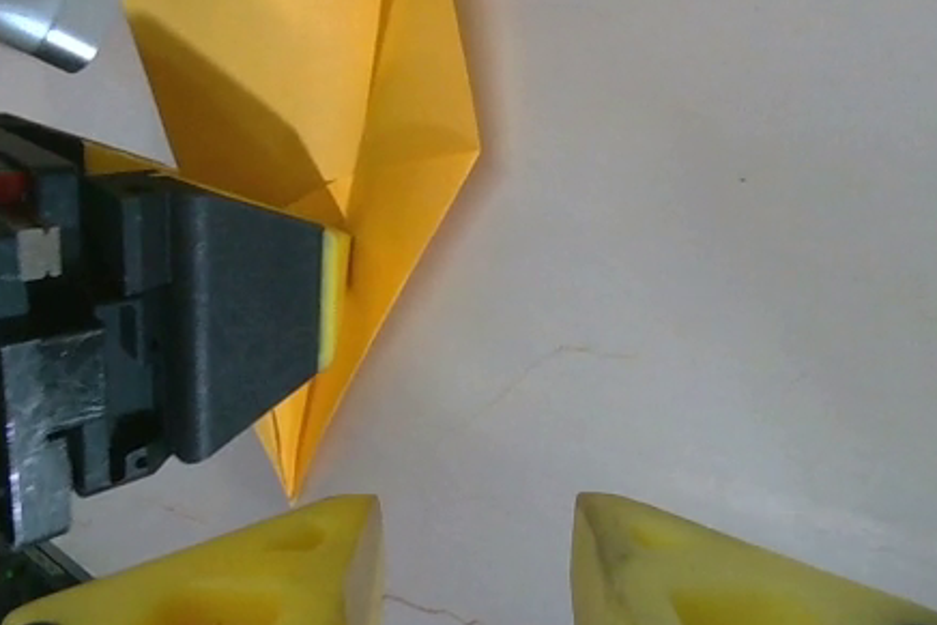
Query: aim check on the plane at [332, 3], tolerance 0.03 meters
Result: nope
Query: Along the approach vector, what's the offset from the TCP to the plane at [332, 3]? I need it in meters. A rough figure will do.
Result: 0.15 meters
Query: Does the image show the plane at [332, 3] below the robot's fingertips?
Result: nope
